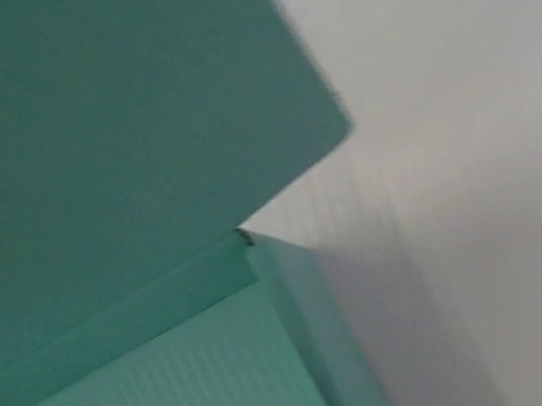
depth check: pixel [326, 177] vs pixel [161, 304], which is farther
pixel [326, 177]
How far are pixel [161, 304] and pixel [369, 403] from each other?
about 6.3 cm
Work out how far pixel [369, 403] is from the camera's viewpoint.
about 14.5 cm
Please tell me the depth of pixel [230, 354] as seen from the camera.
about 16.7 cm
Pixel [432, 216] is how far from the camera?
about 15.3 cm
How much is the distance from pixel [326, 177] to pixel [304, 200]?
about 1.0 cm
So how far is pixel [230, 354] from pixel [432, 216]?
about 7.5 cm
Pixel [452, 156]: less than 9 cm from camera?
no
